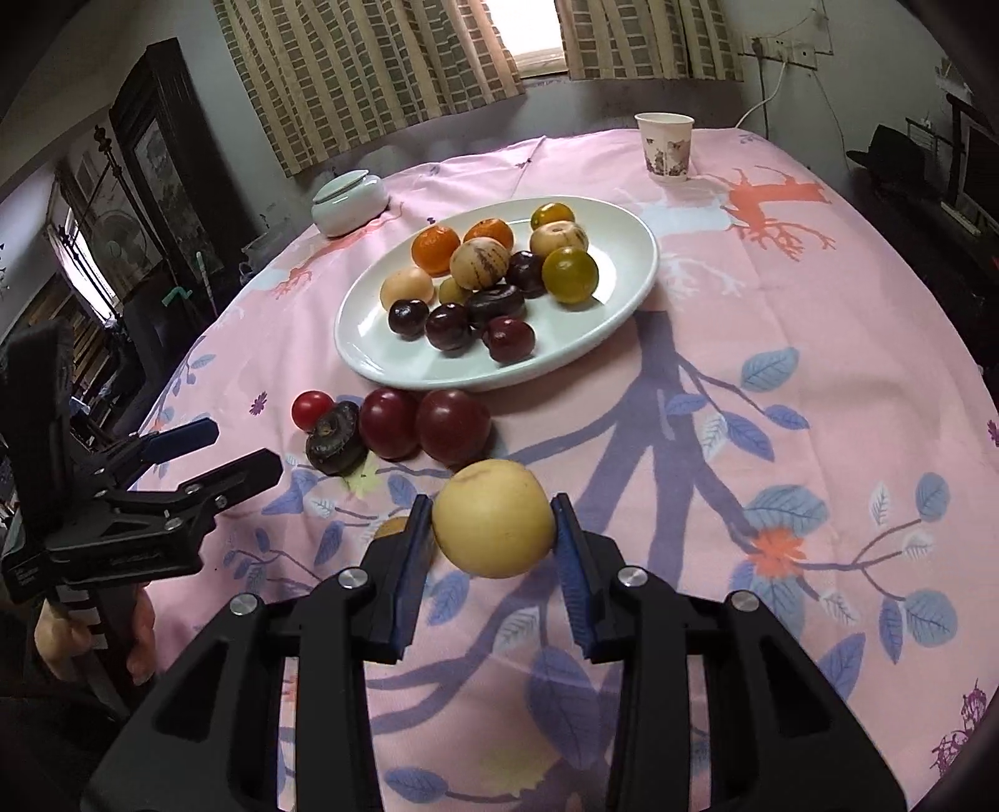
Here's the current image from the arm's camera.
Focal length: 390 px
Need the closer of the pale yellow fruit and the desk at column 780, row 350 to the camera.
The pale yellow fruit.
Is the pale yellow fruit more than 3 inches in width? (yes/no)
No.
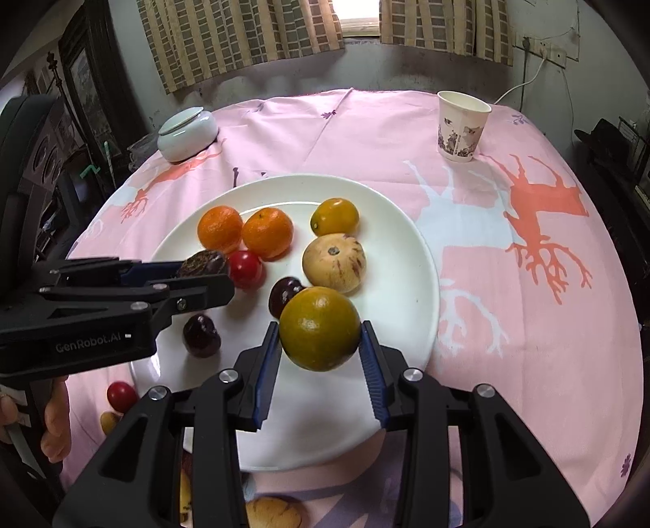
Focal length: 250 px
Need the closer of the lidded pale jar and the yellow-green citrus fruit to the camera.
The yellow-green citrus fruit.
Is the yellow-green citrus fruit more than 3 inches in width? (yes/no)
No.
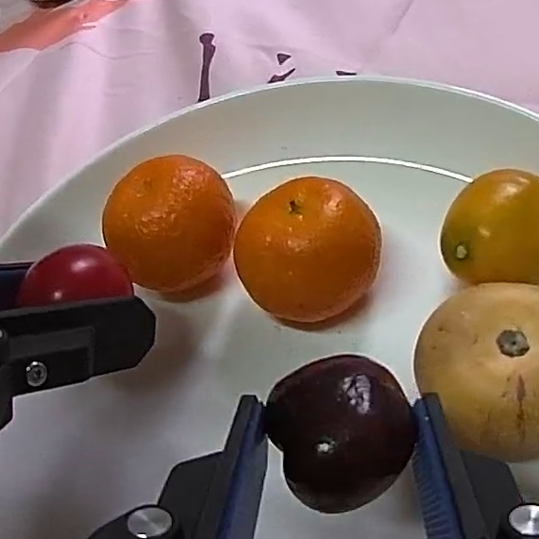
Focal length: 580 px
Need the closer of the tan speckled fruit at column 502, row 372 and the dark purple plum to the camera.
The dark purple plum.
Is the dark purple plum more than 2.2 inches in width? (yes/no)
No.
